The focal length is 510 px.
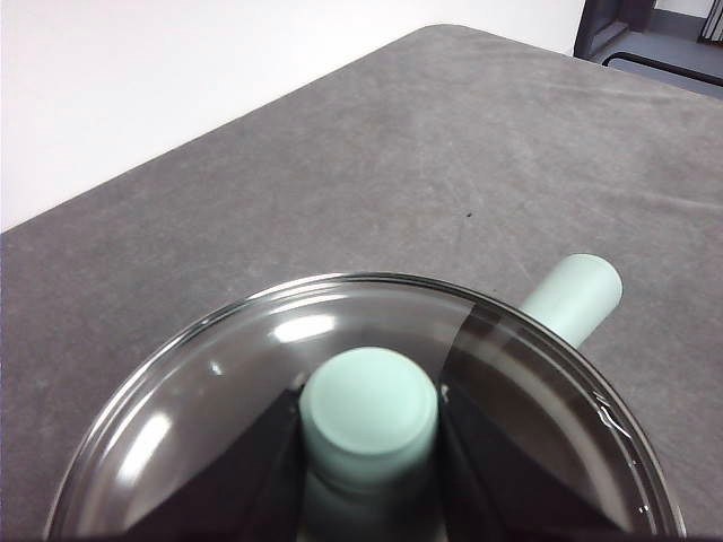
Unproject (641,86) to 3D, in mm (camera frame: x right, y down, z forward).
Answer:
(326, -223, 620)

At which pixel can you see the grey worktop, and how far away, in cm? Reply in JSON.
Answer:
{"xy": [340, 171], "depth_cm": 49.5}

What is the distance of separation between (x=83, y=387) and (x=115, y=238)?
144mm

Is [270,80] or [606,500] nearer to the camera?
[606,500]

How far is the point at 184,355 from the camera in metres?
0.169

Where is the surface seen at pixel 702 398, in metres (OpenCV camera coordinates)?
(0.208, 0.079, 0.323)

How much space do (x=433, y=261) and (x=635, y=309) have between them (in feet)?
0.493

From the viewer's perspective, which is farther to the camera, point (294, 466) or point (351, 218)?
point (351, 218)

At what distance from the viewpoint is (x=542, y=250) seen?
41.8 centimetres

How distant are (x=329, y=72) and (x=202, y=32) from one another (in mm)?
190

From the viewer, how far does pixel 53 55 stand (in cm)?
40.1

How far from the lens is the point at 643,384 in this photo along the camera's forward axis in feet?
1.083

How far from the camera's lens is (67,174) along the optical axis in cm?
45.3

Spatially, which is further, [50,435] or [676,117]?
[676,117]

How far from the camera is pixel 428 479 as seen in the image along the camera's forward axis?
4.22 inches

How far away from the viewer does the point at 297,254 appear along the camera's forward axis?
0.413 meters

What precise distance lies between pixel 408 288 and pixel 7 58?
37.5 centimetres

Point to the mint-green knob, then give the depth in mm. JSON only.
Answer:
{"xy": [368, 408], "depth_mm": 106}

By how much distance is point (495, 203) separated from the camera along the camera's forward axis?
0.460 meters
